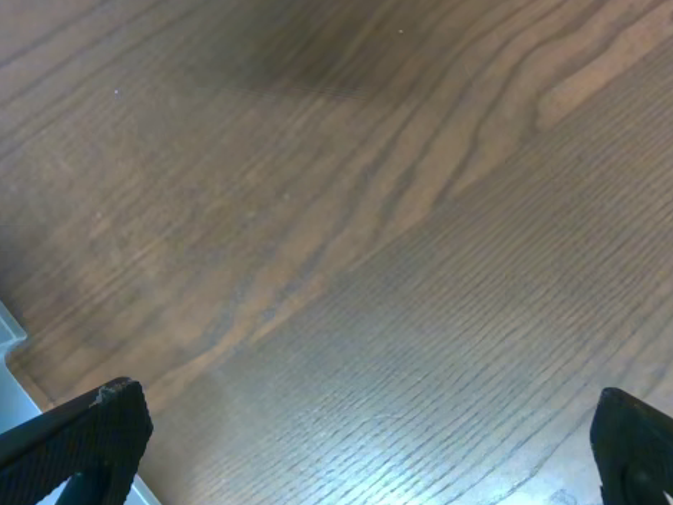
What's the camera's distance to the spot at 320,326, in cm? about 28.9 centimetres
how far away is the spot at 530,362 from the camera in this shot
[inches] about 10.8 inches
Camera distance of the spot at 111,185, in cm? about 30.5 centimetres
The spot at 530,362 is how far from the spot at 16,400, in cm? about 31.8 centimetres
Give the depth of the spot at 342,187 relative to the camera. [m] about 0.288 metres
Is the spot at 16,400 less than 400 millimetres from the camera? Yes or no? yes
